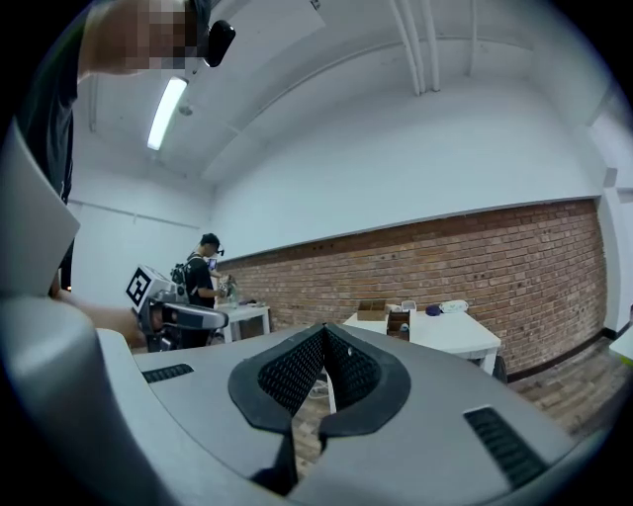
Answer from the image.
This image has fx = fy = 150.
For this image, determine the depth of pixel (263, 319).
That's 65.0 inches.
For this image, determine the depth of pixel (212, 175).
That's 96.8 inches.
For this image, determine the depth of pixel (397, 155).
That's 40.0 inches.
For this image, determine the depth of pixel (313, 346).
That's 3.6 inches.
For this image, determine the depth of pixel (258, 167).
That's 78.0 inches.
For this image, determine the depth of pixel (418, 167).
That's 36.4 inches.
